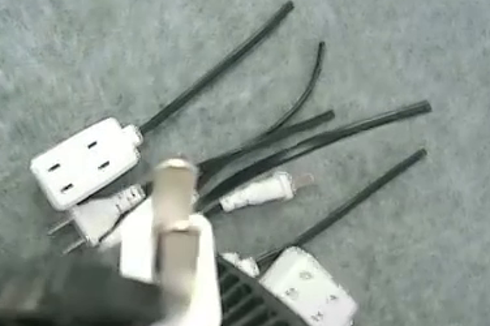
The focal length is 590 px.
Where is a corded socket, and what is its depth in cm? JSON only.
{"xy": [102, 153], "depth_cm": 29.8}
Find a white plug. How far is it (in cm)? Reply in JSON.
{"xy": [280, 185], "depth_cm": 32.1}
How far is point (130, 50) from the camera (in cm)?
33.1
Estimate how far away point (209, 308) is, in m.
0.11
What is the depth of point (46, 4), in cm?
32.3
